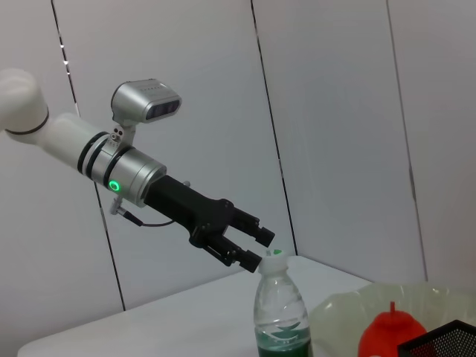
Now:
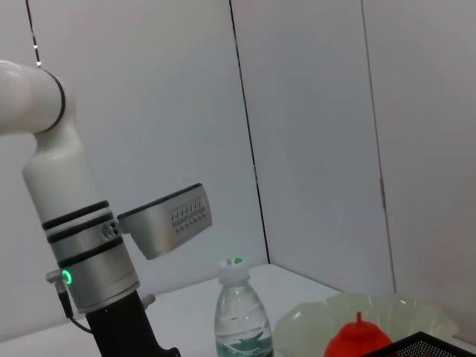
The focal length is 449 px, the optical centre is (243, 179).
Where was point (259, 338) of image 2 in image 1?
[297, 328]
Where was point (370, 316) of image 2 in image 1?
[402, 305]
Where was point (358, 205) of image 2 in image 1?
[386, 195]
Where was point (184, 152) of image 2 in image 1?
[210, 148]
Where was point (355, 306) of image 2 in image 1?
[387, 295]
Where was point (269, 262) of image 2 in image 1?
[297, 254]
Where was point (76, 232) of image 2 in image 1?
moved
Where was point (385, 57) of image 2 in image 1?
[411, 46]
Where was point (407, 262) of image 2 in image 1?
[439, 251]
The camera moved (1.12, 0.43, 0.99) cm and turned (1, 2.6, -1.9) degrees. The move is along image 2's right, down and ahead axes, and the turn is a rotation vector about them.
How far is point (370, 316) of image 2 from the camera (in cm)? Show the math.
In image 1: (402, 305)
Lens distortion: small
With the camera's turn undone = (402, 305) rotated by (-1, -2.6, 1.9) degrees = (376, 316)
Disparity in x = 376 - 370 = 6 px, too small to triangulate
Depth by eye ≈ 62.9 cm
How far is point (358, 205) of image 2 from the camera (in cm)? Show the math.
In image 1: (386, 195)
Lens distortion: small
With the camera's turn undone = (386, 195) rotated by (-1, -2.6, 1.9) degrees = (363, 207)
Disparity in x = 363 - 358 = 5 px, too small to triangulate
Depth by eye ≈ 71.5 cm
